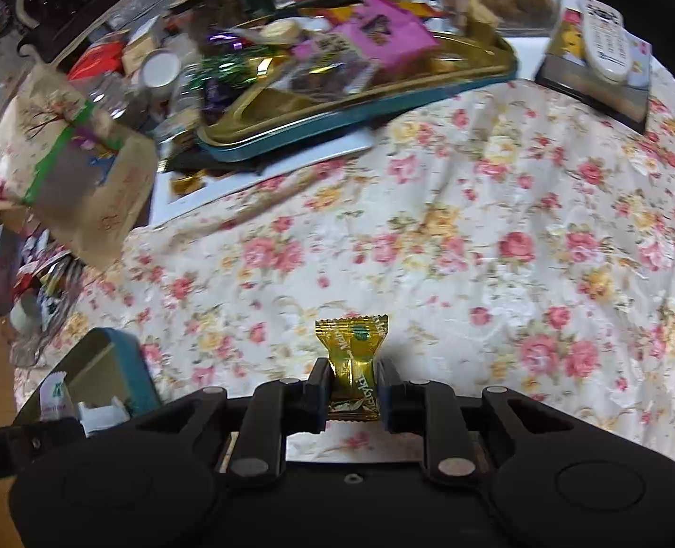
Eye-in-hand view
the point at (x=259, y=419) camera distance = 7.4 cm
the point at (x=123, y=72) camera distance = 40.9 cm
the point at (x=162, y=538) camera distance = 3.5 cm
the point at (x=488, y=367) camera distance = 20.6 cm
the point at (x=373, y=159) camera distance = 27.7 cm
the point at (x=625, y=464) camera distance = 4.3 cm
